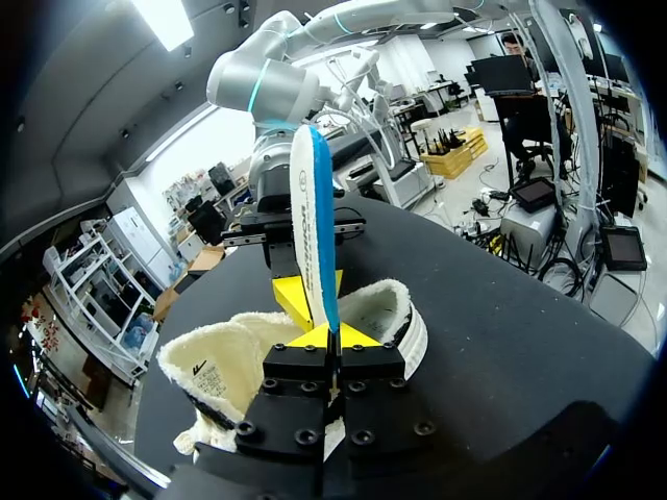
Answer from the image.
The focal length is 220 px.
<question>Point (286, 289) or point (470, 172), which one's closer? Reply in plain English.</question>
<answer>The nearer to the camera, of point (470, 172) and point (286, 289), is point (286, 289).</answer>
<question>How much more distant from the viewpoint is point (180, 123) than point (290, 254)? Report lengths in feet. A rough figure will do. Reply in plain English.</question>
<answer>Behind point (290, 254), at a greater camera distance, sits point (180, 123), by 10 ft.</answer>
<question>depth from camera for point (409, 179)
Report lengths in feet. A rough figure will do. Reply in plain English.</question>
<answer>The camera's distance to point (409, 179) comes out to 5 ft.</answer>
<question>What's the as-the-crow-flies distance from point (409, 179) to point (435, 203)? Report lengths in feet. A rough figure will do. Reply in plain English.</question>
<answer>Between point (409, 179) and point (435, 203), the distance is 1 ft.</answer>
<question>I want to know how far point (435, 203) is from the camera. Report lengths in feet. A rough figure will do. Reply in plain English.</question>
<answer>The range from the camera to point (435, 203) is 6 ft.</answer>
